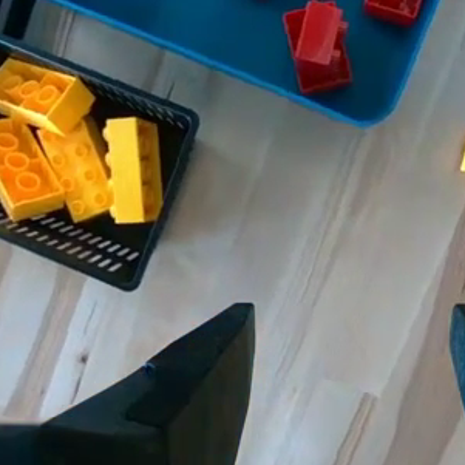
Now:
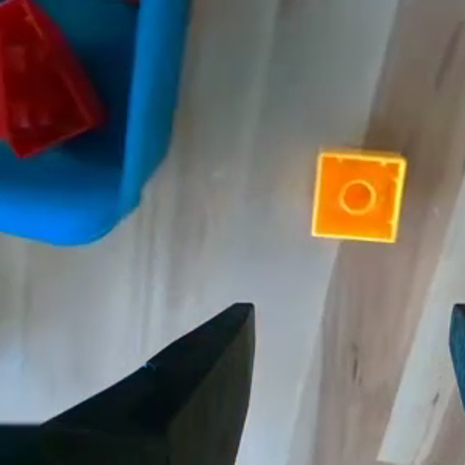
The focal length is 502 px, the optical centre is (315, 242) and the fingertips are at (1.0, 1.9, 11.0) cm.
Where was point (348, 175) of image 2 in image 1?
out of view
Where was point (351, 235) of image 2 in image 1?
out of view
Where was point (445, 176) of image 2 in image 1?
out of view
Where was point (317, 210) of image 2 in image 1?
out of view
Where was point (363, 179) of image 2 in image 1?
out of view
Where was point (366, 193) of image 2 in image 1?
out of view
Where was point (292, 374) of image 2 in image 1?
[421, 278]
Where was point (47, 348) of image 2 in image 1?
[256, 231]
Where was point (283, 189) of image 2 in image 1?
[443, 147]
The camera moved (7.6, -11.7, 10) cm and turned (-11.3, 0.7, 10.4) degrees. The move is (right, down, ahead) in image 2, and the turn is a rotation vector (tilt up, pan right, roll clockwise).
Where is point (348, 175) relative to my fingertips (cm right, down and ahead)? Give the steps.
Same point in image 1: out of view, so can't triangulate
Estimated depth ≈ 18.9 cm
Right of the camera = (x - centre x) × depth / focal length = (348 - 315) × 18.9 / 502 = 1.2 cm
Down from the camera = (y - centre y) × depth / focal length = (175 - 242) × 18.9 / 502 = -2.5 cm
Offset = (right, down, depth) - fingertips = (1.2, -2.5, 18.9) - (1.0, 1.9, 11.0) = (0.2, -4.4, 7.9) cm
Between the fingers? no
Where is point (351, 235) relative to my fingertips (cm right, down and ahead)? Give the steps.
Same point in image 1: out of view, so can't triangulate
Estimated depth ≈ 19.4 cm
Right of the camera = (x - centre x) × depth / focal length = (351 - 315) × 19.4 / 502 = 1.4 cm
Down from the camera = (y - centre y) × depth / focal length = (235 - 242) × 19.4 / 502 = -0.3 cm
Offset = (right, down, depth) - fingertips = (1.4, -0.3, 19.4) - (1.0, 1.9, 11.0) = (0.4, -2.2, 8.4) cm
Between the fingers? no
